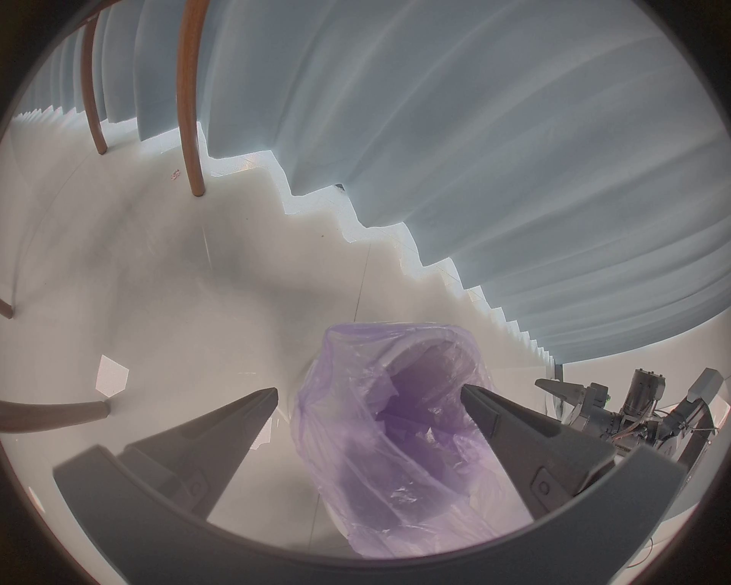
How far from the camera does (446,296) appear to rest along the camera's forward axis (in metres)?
0.623

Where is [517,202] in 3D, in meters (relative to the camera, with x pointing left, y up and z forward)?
(-0.303, 0.180, 0.310)

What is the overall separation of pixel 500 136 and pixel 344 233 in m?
0.377

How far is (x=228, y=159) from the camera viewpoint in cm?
33.9

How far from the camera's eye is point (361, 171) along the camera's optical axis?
1.281 feet

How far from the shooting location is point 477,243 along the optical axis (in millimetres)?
404

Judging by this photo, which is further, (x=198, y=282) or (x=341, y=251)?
(x=341, y=251)

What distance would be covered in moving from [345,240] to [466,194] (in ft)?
0.987

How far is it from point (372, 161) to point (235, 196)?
11.45 inches

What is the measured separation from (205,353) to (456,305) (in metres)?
0.692

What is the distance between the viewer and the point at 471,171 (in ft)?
1.149

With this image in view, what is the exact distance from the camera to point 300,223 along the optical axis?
40.5 cm

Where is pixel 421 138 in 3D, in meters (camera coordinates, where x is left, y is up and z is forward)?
(-0.094, 0.259, 0.272)

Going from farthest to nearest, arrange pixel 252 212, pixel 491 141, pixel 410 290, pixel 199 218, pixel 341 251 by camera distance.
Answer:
pixel 410 290, pixel 341 251, pixel 252 212, pixel 199 218, pixel 491 141

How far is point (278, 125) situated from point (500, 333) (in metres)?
1.075

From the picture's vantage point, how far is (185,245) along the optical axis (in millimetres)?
269

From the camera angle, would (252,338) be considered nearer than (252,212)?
Yes

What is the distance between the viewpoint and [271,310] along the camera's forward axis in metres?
0.330

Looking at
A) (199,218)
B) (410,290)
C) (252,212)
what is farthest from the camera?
(410,290)

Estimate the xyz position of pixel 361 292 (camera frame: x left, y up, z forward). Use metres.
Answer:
(0.007, 0.001, 0.445)

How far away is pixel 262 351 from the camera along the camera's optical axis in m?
0.304

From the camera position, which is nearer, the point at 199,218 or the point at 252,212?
the point at 199,218

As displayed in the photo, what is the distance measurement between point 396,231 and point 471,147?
13.00 inches
